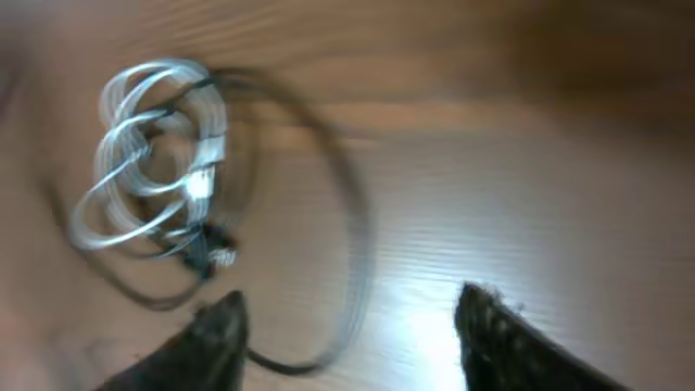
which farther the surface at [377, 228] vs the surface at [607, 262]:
The surface at [377, 228]
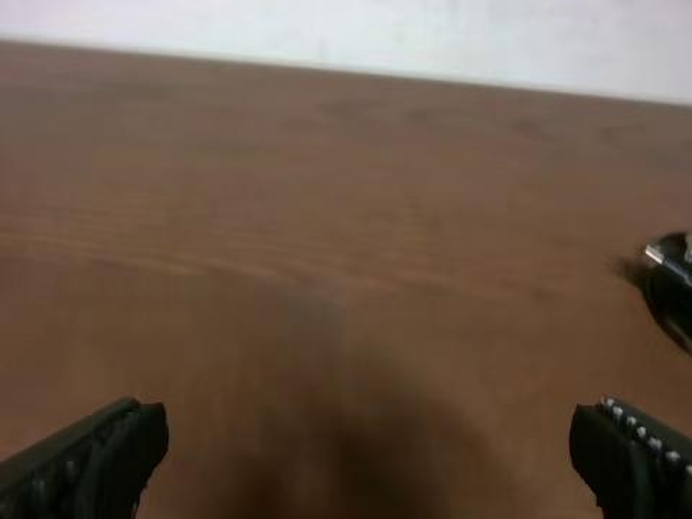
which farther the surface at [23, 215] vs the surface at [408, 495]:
The surface at [23, 215]
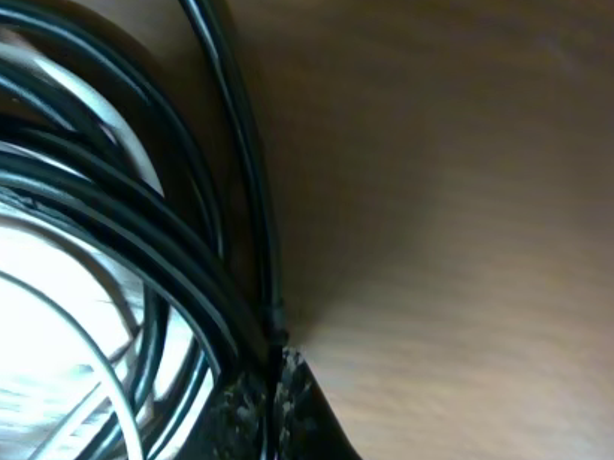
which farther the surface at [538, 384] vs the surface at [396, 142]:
The surface at [538, 384]
